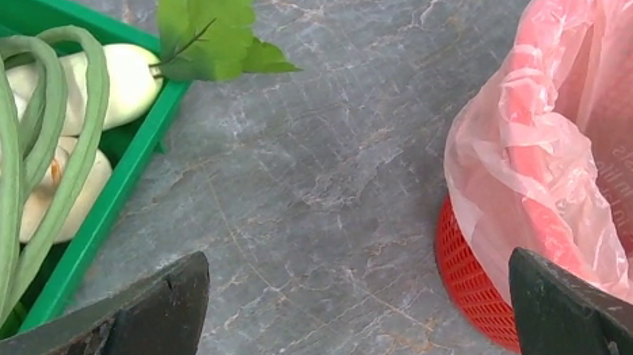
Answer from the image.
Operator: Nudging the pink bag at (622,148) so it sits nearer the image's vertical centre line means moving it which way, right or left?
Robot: left
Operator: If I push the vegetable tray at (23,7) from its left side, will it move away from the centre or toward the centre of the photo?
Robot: toward the centre
